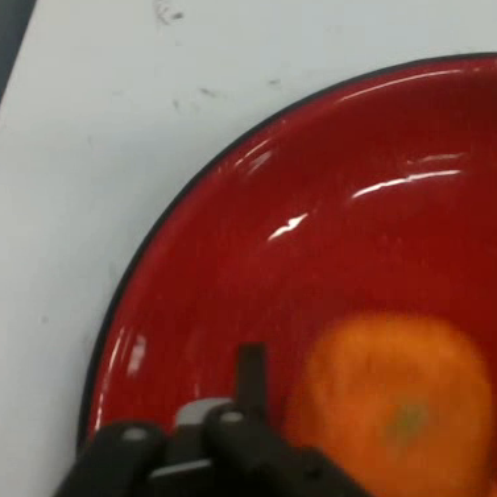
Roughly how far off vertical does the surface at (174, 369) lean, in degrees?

37°

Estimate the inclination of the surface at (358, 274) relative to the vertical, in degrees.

83°

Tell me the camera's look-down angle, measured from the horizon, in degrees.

65°

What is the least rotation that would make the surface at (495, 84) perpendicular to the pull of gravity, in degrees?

54°

